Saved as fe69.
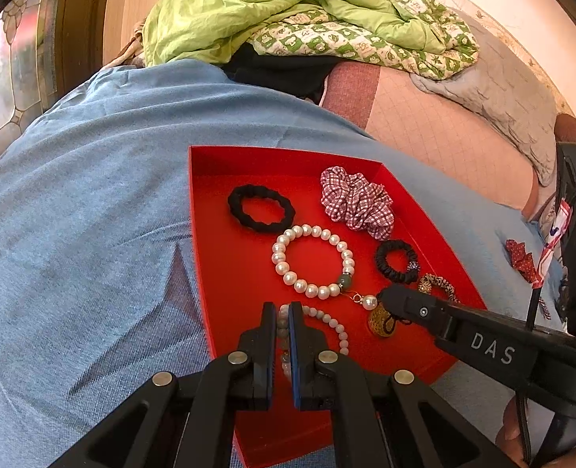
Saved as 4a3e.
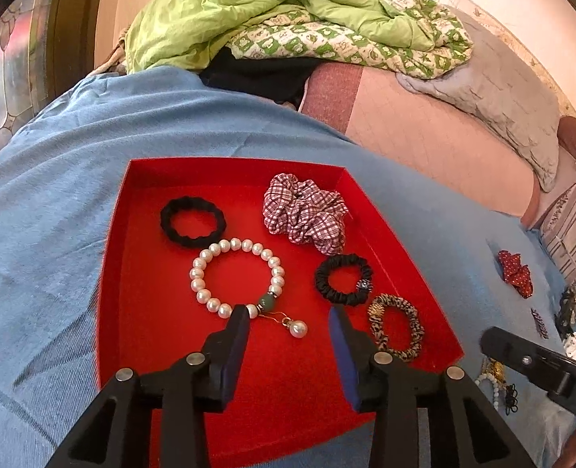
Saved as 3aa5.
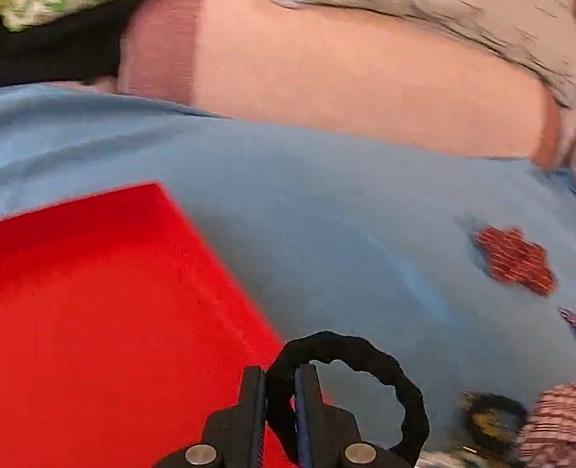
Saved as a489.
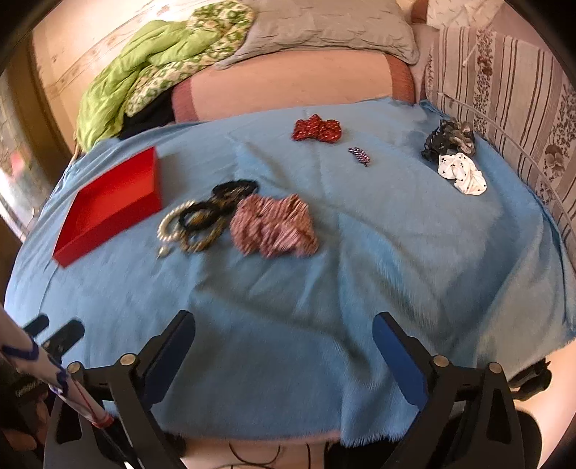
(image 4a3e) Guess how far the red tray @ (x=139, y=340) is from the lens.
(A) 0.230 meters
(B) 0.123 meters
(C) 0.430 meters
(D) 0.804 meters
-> B
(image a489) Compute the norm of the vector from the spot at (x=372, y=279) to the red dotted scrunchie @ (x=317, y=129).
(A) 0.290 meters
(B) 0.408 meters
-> A
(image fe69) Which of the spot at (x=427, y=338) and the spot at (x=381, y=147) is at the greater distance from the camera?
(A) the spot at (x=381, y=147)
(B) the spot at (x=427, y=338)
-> A
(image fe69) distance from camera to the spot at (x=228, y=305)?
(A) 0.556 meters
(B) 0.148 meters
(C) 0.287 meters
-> B
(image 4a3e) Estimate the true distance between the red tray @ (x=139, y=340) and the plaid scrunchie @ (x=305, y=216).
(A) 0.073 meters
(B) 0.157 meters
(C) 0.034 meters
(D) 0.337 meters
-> B
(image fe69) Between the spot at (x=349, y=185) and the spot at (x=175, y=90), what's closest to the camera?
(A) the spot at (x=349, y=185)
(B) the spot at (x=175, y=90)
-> A
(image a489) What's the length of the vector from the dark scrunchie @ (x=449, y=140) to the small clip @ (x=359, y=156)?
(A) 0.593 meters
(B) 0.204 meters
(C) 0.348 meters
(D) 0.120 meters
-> B
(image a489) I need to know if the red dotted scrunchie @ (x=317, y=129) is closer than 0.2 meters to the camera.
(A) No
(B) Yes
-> A
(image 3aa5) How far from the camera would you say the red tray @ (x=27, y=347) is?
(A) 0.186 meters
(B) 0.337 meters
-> A
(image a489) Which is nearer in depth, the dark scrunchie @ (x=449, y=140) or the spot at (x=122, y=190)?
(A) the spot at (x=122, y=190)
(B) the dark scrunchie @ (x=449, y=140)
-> B
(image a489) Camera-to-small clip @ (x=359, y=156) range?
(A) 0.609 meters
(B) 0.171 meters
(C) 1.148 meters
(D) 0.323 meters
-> D
